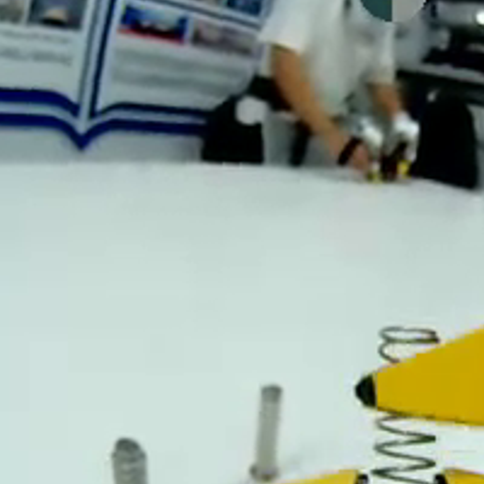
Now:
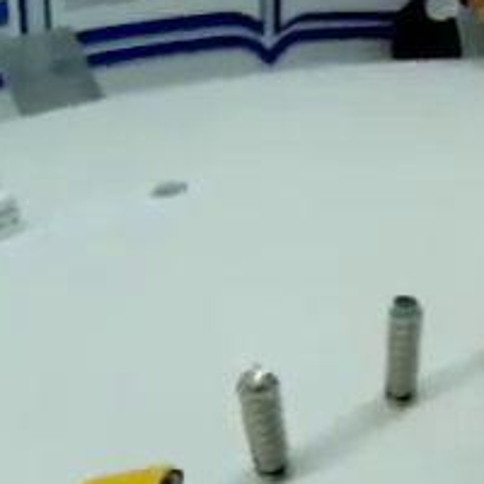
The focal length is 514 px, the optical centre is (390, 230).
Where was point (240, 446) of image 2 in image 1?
out of view
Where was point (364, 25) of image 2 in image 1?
[177, 121]
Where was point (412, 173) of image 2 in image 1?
[184, 288]
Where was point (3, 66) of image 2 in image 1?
out of view
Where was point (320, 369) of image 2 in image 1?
out of view
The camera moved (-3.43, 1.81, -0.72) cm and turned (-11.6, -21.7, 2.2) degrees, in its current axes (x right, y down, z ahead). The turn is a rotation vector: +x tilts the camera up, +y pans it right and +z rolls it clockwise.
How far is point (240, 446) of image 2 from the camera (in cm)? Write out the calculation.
In image 1: out of view, so can't triangulate
Depth by eye ≈ 21.0 cm
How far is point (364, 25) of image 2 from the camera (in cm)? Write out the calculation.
In image 1: (177, 121)
Lens distortion: too large to triangulate
Depth by eye ≈ 247.0 cm
